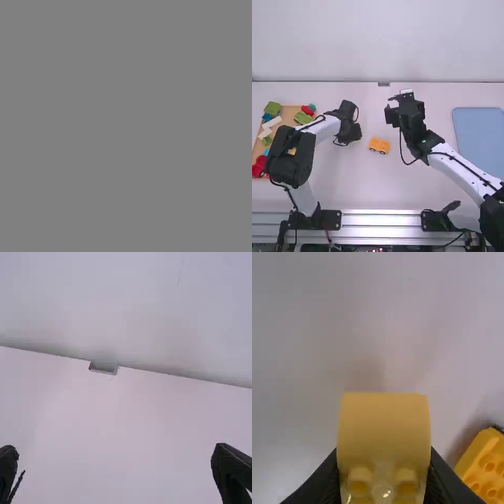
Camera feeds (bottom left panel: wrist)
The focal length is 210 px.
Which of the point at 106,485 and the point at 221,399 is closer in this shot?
the point at 106,485

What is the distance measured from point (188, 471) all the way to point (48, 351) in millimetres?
412

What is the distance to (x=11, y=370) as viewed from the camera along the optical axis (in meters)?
0.443

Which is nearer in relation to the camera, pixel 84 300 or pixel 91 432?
pixel 91 432

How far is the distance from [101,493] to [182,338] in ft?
1.078

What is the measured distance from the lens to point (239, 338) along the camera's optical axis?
421 mm

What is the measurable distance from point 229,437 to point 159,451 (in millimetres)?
141

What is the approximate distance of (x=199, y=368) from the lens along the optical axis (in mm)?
488

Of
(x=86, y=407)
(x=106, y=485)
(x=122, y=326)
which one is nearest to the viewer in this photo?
(x=106, y=485)

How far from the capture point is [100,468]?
328mm

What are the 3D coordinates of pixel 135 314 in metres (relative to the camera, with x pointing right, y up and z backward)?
(0.019, 0.127, -0.412)

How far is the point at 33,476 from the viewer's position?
307 millimetres

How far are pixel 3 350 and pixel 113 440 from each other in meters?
0.347

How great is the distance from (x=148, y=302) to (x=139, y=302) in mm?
16

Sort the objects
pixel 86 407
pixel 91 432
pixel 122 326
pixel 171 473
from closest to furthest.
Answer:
pixel 171 473
pixel 91 432
pixel 86 407
pixel 122 326

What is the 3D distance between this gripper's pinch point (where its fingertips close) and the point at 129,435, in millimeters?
288

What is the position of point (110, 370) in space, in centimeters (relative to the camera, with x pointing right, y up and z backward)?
(-3.7, 1.7, -48.5)

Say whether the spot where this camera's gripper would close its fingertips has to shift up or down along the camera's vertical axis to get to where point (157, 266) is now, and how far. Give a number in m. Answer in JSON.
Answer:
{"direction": "up", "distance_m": 0.221}

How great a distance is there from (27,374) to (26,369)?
0.046 feet

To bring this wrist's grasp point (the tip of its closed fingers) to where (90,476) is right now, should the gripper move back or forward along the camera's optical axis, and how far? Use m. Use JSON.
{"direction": "forward", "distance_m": 0.225}

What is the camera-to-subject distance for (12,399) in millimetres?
394

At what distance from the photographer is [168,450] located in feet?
1.195

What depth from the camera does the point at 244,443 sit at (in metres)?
0.390

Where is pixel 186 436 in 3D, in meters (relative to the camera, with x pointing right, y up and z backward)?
(0.112, -0.108, -0.387)

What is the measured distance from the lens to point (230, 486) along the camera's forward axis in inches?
3.31

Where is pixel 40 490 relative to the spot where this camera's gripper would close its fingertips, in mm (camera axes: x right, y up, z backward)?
(-123, -132, -202)

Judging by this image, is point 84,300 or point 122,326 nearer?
point 84,300
